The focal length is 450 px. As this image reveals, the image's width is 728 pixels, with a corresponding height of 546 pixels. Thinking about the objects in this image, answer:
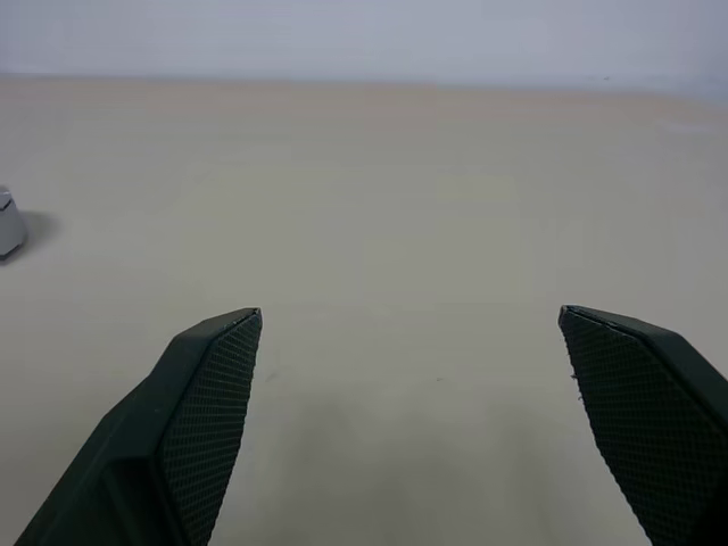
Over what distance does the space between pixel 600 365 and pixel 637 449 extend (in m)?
0.017

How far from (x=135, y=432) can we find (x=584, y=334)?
8.3cm

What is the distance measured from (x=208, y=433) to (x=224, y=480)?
1.3 centimetres

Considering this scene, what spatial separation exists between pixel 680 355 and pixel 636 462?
0.065 feet

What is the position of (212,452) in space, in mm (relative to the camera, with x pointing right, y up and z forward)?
(-24, -29, 73)

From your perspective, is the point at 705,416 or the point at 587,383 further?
the point at 587,383

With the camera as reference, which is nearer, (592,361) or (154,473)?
(154,473)

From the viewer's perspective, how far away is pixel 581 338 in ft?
0.304

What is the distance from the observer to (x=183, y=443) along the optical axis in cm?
6.4

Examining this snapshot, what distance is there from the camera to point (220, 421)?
7.7 centimetres

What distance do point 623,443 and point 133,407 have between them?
0.081m

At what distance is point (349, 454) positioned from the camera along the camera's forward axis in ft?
0.410

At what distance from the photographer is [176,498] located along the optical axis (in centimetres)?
6.1

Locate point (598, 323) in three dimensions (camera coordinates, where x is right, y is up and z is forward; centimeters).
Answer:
(4.7, -1.0, 8.8)

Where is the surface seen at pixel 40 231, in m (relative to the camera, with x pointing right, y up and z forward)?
(-0.207, 0.027, 0.291)

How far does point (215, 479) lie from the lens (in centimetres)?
7.4

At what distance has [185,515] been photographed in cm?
6.4

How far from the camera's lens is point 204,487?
0.229 ft

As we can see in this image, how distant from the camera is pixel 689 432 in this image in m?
0.064

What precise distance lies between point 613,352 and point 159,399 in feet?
0.255

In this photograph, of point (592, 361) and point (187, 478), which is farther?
point (592, 361)
